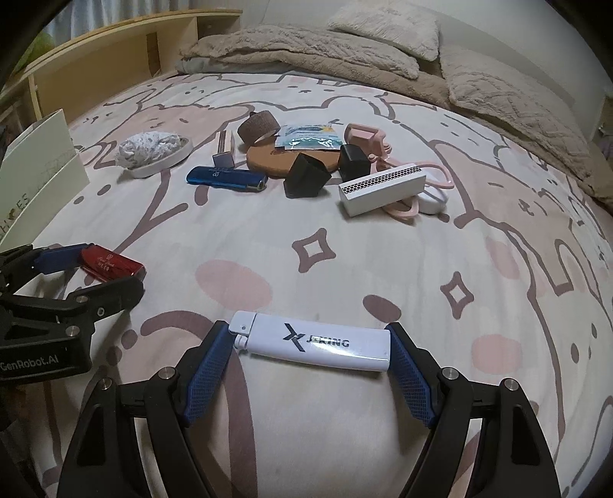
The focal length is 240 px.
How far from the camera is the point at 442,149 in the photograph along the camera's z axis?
0.272 metres

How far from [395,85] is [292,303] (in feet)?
2.231

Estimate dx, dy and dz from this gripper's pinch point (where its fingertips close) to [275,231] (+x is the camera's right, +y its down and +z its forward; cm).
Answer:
(-2.3, -5.7, 2.4)

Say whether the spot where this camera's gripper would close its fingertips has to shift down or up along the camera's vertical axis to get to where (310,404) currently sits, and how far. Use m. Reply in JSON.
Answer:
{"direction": "down", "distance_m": 0.025}

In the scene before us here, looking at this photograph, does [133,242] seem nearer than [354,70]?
Yes

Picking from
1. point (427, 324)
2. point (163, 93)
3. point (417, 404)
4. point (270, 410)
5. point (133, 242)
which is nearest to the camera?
point (417, 404)

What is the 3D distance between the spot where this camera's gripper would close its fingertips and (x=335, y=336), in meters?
0.028

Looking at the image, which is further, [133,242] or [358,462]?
[133,242]

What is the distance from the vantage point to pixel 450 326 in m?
0.116

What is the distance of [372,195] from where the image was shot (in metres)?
0.155

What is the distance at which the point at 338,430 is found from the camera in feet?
0.275

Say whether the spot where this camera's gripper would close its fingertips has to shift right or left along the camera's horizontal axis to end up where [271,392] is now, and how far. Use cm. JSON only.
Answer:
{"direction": "left", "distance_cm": 1.8}

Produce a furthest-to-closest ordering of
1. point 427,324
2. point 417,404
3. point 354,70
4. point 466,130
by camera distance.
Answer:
point 354,70 > point 466,130 > point 427,324 > point 417,404

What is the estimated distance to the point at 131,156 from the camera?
182 mm

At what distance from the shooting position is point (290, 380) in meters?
0.097

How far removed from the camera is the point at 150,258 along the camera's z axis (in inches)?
5.31

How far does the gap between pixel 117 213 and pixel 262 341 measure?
190 mm

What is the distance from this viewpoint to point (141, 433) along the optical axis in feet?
0.228

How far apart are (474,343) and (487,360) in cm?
1.5

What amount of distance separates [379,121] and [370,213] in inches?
9.17

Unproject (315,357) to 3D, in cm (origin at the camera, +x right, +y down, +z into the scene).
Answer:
(0.3, 4.2, 9.9)

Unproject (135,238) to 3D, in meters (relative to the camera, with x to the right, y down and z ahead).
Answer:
(-0.135, -0.020, 0.146)

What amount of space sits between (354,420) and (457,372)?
49mm

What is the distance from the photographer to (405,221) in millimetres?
169

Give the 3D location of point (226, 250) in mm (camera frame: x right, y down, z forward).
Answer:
(-52, -8, 142)

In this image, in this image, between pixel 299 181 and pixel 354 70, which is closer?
pixel 299 181

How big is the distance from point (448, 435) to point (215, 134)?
35.8cm
